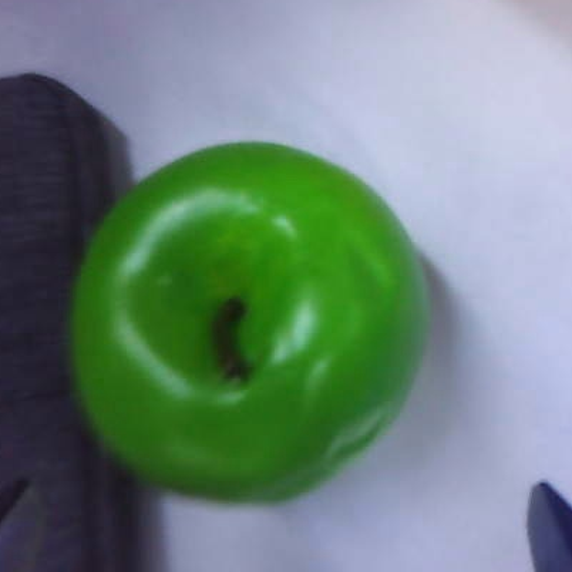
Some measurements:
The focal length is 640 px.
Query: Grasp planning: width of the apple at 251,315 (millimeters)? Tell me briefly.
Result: The apple at 251,315 measures 73 mm across.
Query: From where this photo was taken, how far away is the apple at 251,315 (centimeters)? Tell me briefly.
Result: From where the picture was taken, the apple at 251,315 is about 12.4 cm away.
